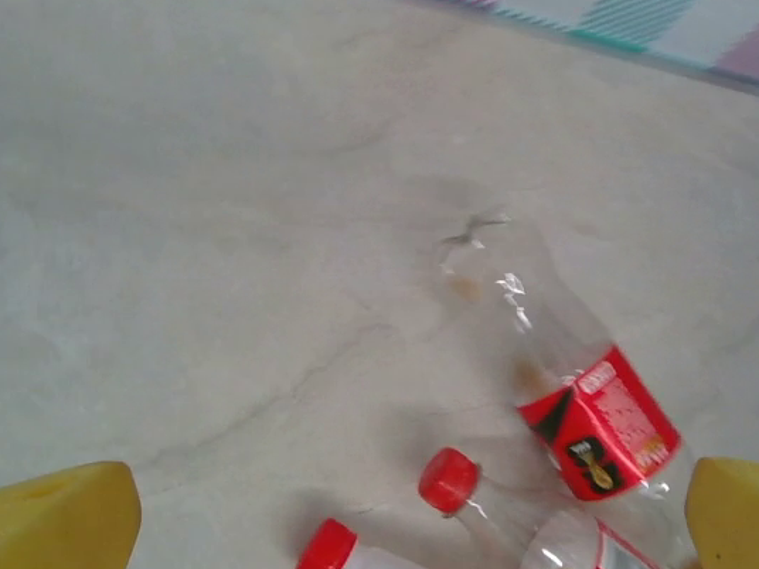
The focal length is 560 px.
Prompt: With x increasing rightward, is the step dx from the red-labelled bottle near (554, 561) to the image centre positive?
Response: No

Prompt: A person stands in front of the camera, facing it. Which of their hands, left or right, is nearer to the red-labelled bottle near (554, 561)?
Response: Left

